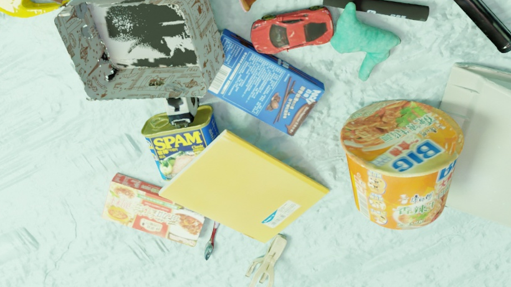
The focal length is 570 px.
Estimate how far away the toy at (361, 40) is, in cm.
72.6
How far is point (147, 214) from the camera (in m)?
0.87
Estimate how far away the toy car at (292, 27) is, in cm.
72.8
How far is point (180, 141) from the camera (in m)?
0.78
